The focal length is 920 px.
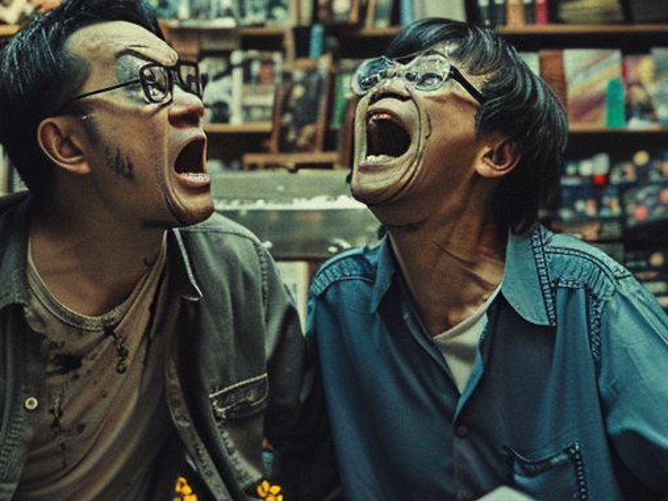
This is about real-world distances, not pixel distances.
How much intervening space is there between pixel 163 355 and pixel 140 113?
346 mm

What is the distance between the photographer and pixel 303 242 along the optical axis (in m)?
2.08

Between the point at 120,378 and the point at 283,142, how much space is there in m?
2.56

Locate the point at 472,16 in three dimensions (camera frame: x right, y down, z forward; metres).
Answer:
(0.61, -1.02, 4.05)

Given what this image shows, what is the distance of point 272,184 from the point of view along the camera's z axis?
218 centimetres

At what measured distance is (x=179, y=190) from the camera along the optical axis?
1.28 m

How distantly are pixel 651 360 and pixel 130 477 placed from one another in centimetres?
74

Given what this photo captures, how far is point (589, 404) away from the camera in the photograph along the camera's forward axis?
48.6 inches

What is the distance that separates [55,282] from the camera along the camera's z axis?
1315 millimetres

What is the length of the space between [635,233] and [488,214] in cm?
261

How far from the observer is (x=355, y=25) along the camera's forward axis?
13.1ft

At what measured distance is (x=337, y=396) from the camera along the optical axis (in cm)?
136

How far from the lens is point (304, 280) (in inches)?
82.7

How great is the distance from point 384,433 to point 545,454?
0.74 feet

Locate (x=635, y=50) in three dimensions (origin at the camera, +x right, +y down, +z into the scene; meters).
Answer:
(1.34, -0.89, 4.11)

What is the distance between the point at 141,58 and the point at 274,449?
24.9 inches

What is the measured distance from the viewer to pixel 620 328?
124cm

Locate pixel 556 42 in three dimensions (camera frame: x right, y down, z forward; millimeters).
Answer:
(989, -920, 4110)
